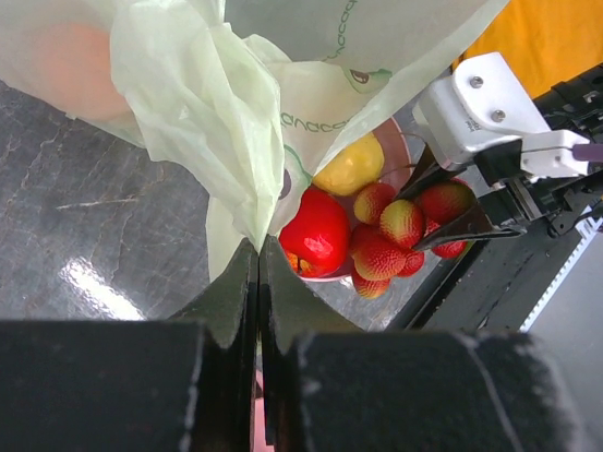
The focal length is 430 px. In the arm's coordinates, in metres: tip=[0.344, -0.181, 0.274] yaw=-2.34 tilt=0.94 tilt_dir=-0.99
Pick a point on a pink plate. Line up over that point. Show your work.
Pink plate: at (397, 157)
Going straight down, the gripper lands at: (183, 219)
Gap right in the picture ≈ 0.222 m
Gap up in the picture ≈ 0.062 m
Picture right, in the arm's axes = (cos(yaw), sin(yaw)) = (cos(-2.34), sin(-2.34)) = (-0.696, -0.718)
Picture up, in the arm's axes = (-sin(yaw), cos(yaw)) = (0.718, -0.696)
Move = gap right × picture right + gap up × picture up = 0.222 × (-0.696, -0.718) + 0.062 × (0.718, -0.696) = (-0.110, -0.203) m
Target = tip + move = (0.344, -0.181) + (-0.110, -0.203) = (0.234, -0.384) m
Length of the move = √((-0.110)² + (-0.203)²) = 0.231 m
Lined up to begin with (within 0.02 m)? 0.231 ≥ 0.02, so no
